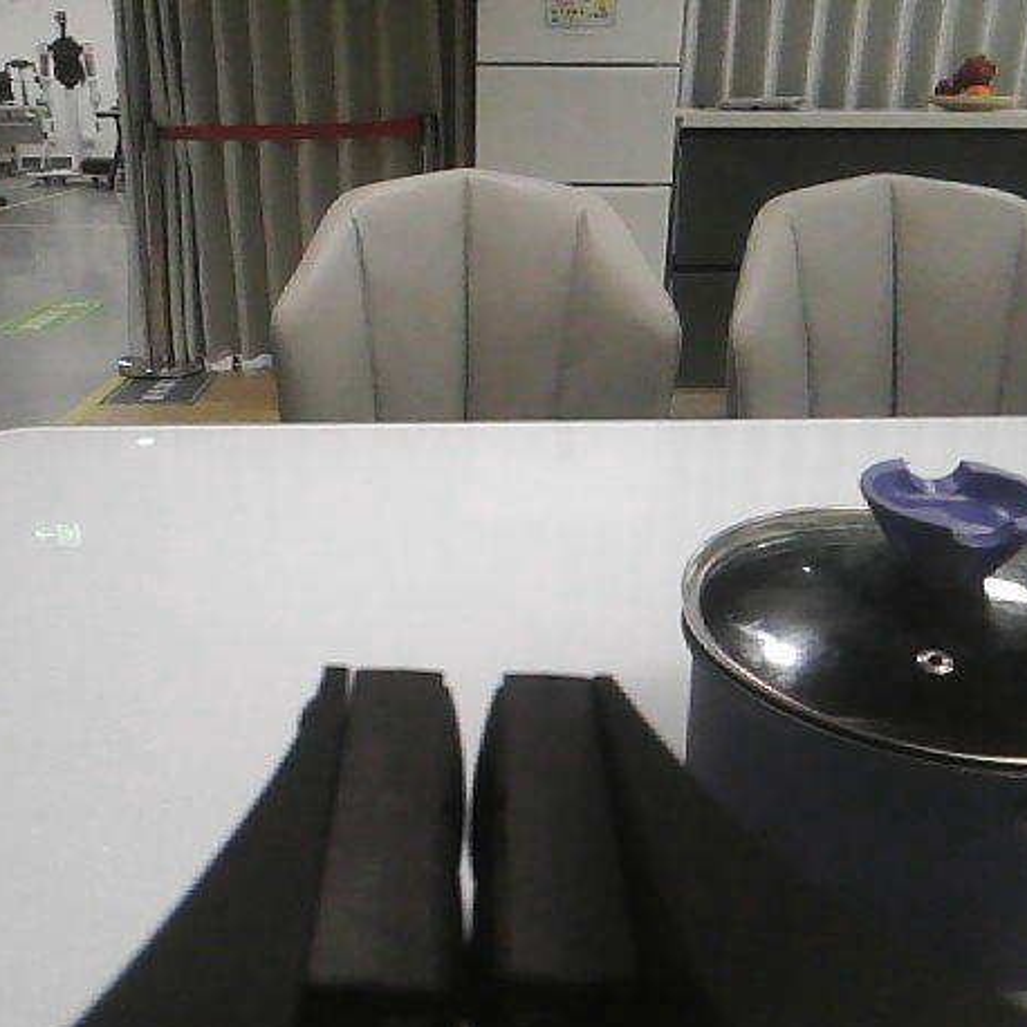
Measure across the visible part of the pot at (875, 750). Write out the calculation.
Physical span ~ 15.2 cm
Edge pixels: (940, 478), (940, 954)
Span in pixels = 954 - 478 = 476 px
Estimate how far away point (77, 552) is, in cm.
66.0
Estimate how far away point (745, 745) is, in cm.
35.0
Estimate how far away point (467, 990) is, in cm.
8.0
